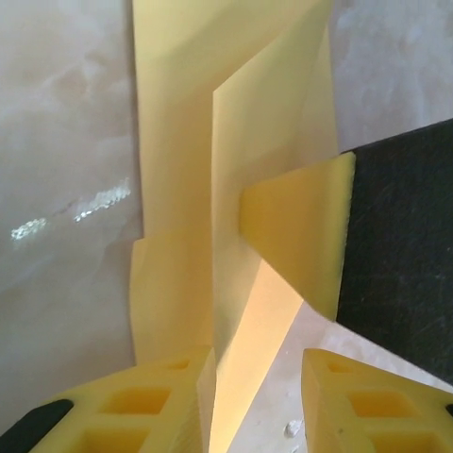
The up/down move of the end effector in its own frame that lines it up with the paper at (178, 142) is 1.8 inches up.
In this image, the paper at (178, 142) sits on the gripper's left.
